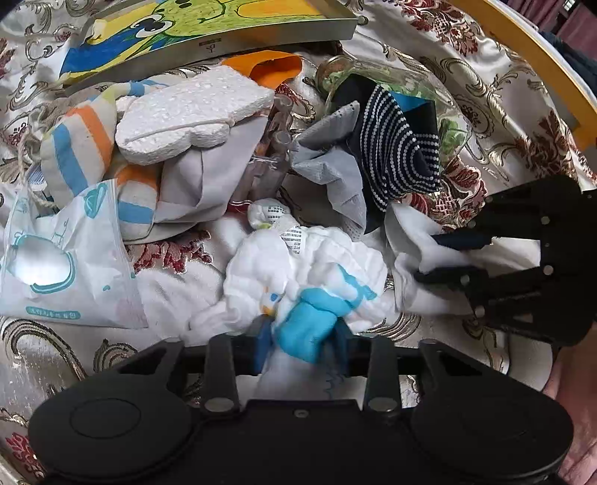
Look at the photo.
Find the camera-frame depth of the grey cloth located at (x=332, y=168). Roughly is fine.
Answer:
15 cm.
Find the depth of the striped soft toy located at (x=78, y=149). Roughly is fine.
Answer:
10 cm.
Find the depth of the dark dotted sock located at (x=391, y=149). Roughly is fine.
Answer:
19 cm.
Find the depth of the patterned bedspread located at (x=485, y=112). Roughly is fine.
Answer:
29 cm.
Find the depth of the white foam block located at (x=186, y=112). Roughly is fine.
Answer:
13 cm.
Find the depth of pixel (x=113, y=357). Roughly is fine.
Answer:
12 cm.
